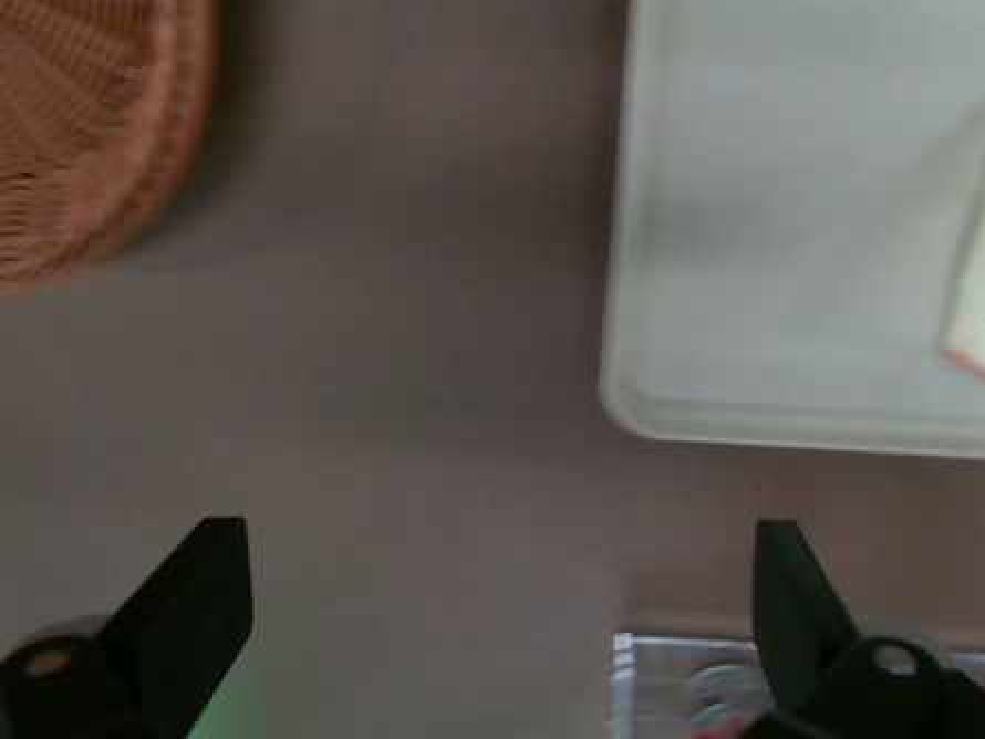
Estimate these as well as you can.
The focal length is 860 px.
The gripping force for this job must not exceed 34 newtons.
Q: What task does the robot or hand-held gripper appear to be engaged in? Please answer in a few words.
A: Possibly moving items between containers.
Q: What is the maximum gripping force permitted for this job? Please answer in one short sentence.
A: The maximum permitted gripping force is 34 newtons.
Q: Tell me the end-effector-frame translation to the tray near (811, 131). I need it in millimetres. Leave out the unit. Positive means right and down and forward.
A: +119, -70, +230
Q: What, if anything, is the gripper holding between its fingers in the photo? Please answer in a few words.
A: Nothing visible.
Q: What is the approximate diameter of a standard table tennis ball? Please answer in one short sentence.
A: A standard table tennis ball is 40 millimetres in diameter.
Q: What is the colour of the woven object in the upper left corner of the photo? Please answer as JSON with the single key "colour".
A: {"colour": "orange-brown"}
